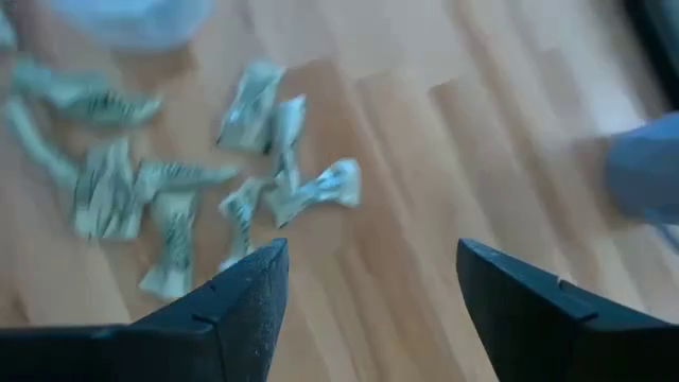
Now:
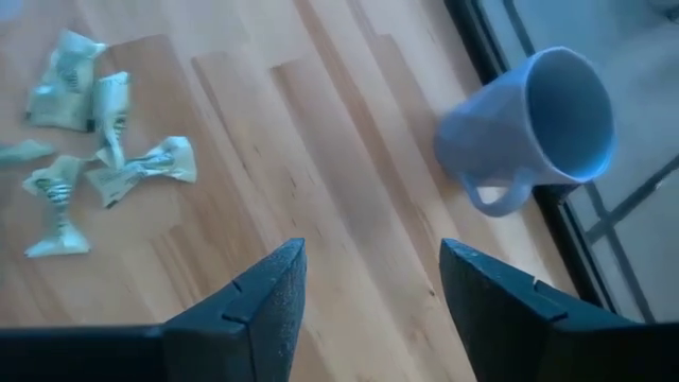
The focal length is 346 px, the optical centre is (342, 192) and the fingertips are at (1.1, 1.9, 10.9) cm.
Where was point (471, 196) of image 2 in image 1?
[652, 231]
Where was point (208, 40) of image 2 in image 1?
[370, 60]
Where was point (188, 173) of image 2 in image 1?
[351, 198]
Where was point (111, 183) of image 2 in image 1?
[287, 206]
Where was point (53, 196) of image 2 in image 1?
[241, 219]
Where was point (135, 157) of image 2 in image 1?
[307, 181]
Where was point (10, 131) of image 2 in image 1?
[205, 154]
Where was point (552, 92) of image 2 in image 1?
out of view
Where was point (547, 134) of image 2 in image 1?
out of view
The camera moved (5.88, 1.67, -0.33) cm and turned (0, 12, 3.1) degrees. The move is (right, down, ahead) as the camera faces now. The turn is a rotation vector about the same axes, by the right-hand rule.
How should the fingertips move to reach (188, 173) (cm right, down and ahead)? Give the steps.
Match in image 1: (351, 198)
Lens distortion: small
With the camera's turn undone = (351, 198) rotated by (0, -12, -3.1) degrees = (278, 200)
Disparity in x = 278 − 188 = 90 px
Pixels from centre = 278 − 342 = -64 px
Depth = (focal length × move right − pixels from centre × move ahead) ÷ disparity = (346 × 5.88 − (-64) × (-0.33)) ÷ 90 = (2034.48 − 21.12) ÷ 90 = 2013.36 ÷ 90 = 22.4 cm
Right of the camera = (x − centre x) × depth ÷ focal length = (188 − 342) × 22.4 ÷ 346 = -10.0 cm
Down from the camera = (y − centre y) × depth ÷ focal length = (173 − 192) × 22.4 ÷ 346 = -1.2 cm
Offset = (right, down, depth) − fingertips = (-10.0, -1.2, 22.4) − (1.1, 1.9, 10.9) = (-11.1, -3.1, 11.5) cm
Is that point where the fingertips would close? no
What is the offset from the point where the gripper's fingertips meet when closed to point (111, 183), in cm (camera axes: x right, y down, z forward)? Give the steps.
Match in image 1: (287, 206)
Lens distortion: small
With the camera's turn undone = (287, 206) rotated by (0, -12, -3.1) degrees = (210, 212)
Disparity in x = 210 − 111 = 99 px
Pixels from centre = 210 − 342 = -132 px
Depth = (focal length × move right − pixels from centre × move ahead) ÷ disparity = (346 × 5.88 − (-132) × (-0.33)) ÷ 99 = (2034.48 − 43.56) ÷ 99 = 1990.92 ÷ 99 = 20.1 cm
Right of the camera = (x − centre x) × depth ÷ focal length = (111 − 342) × 20.1 ÷ 346 = -13.4 cm
Down from the camera = (y − centre y) × depth ÷ focal length = (183 − 192) × 20.1 ÷ 346 = -0.5 cm
Offset = (right, down, depth) − fingertips = (-13.4, -0.5, 20.1) − (1.1, 1.9, 10.9) = (-14.5, -2.4, 9.2) cm
Is that point where the fingertips would close? no
